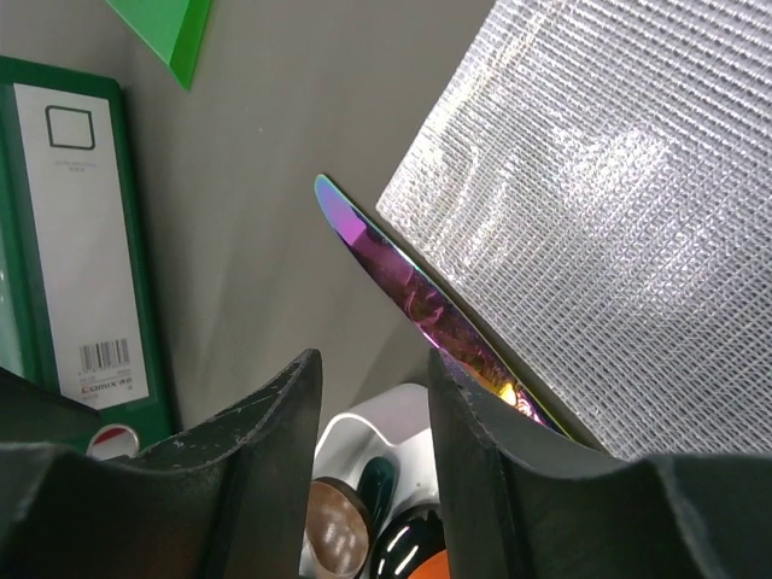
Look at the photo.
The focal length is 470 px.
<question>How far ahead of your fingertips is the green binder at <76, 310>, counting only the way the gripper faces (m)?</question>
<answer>Close to 0.089 m.</answer>
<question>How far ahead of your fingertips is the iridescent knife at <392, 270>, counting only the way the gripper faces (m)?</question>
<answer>Close to 0.048 m.</answer>
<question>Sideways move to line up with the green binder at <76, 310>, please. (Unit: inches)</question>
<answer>Estimate: 7.0 in to the left.</answer>
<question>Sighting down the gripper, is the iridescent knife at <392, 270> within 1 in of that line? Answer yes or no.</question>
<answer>yes</answer>
